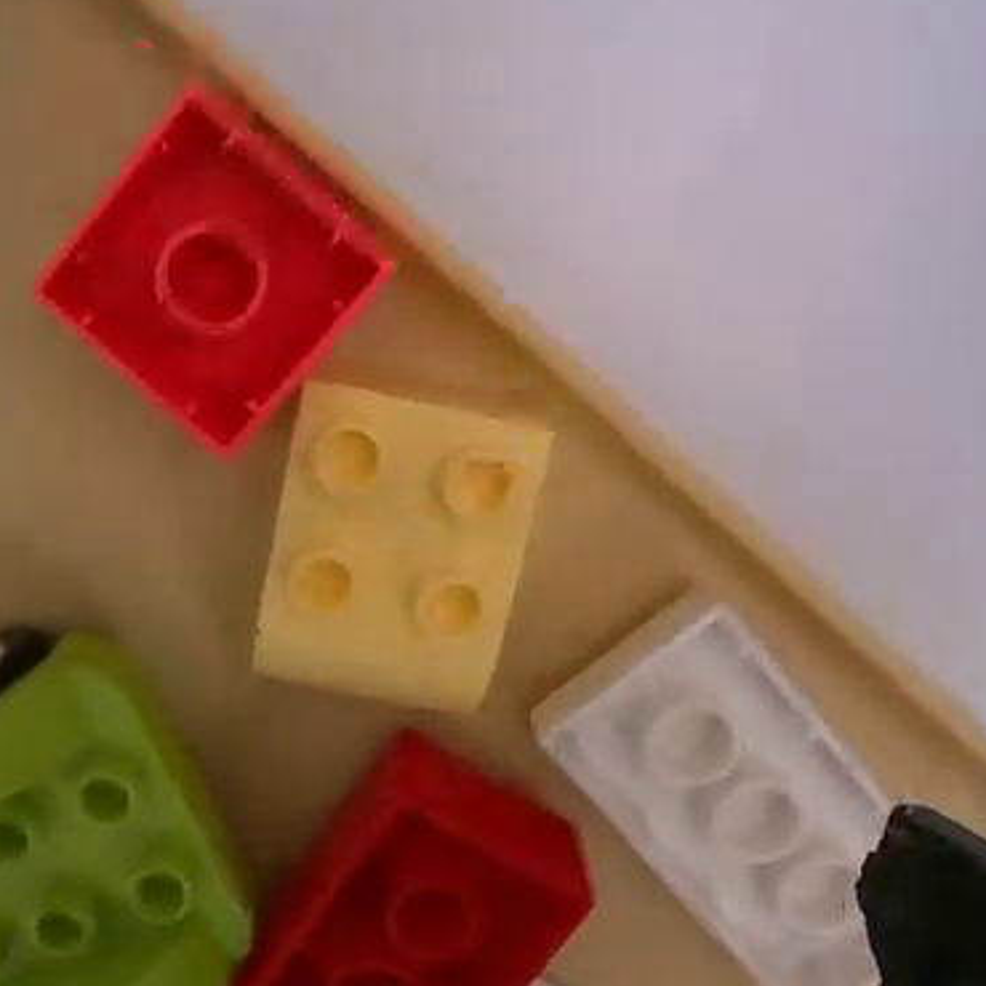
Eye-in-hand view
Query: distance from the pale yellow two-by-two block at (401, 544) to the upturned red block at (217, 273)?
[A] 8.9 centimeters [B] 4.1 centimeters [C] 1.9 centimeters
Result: B
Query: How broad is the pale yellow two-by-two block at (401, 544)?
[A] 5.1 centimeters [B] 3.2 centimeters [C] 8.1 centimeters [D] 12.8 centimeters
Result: B
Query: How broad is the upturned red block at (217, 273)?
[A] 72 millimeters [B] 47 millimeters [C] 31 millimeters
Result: C
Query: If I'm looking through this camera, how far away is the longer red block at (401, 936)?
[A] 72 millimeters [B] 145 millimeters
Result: B
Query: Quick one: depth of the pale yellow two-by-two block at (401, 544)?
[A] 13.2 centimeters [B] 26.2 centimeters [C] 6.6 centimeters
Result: A
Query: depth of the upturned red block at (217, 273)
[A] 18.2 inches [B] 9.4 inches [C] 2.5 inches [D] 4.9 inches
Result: D
